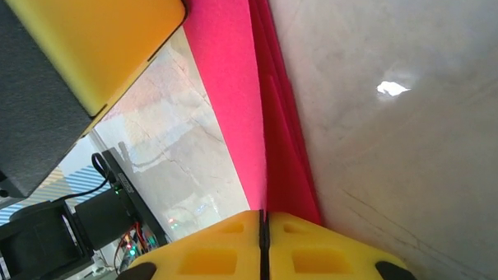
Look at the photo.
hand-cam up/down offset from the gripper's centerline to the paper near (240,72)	1.7 inches up
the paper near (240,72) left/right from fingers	0.3 inches left
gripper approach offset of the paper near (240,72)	0.5 inches
